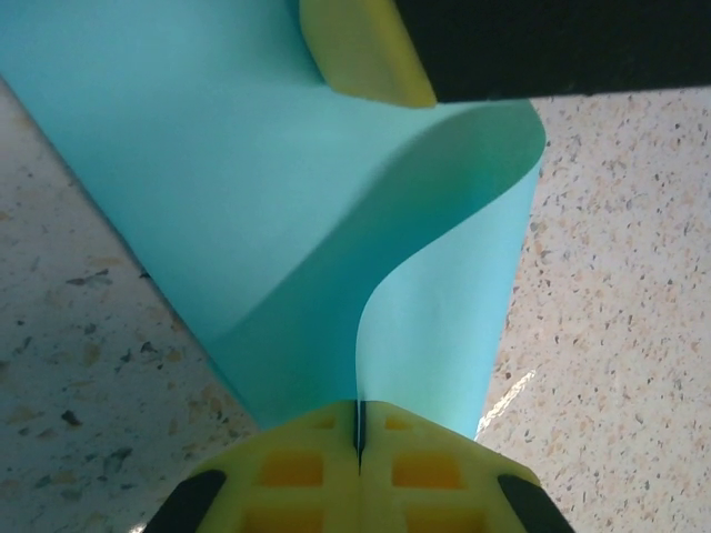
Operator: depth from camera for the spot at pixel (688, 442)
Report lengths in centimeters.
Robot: 17.9 centimeters
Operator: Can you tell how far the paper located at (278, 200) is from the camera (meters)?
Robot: 0.091 meters
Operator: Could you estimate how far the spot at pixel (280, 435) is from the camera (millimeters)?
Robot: 74 millimeters
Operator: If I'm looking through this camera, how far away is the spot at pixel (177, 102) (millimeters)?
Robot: 80 millimeters
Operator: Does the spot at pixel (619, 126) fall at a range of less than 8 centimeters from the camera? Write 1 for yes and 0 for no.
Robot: 0
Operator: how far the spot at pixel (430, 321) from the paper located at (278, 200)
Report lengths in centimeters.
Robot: 4.7 centimeters
